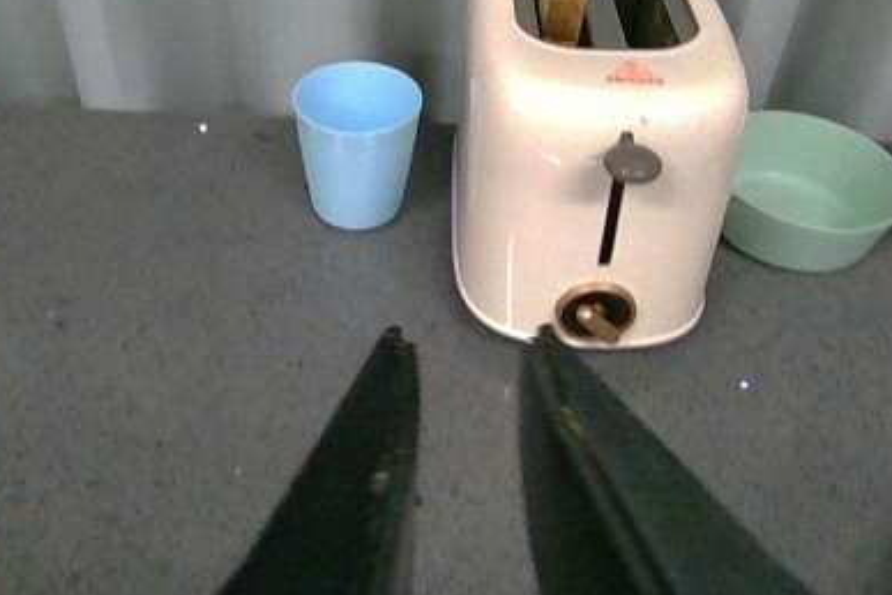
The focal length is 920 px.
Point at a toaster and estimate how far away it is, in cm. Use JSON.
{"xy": [598, 146], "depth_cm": 40.8}
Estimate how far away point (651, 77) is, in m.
0.411
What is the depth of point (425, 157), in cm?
64.2
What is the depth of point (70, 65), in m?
0.689
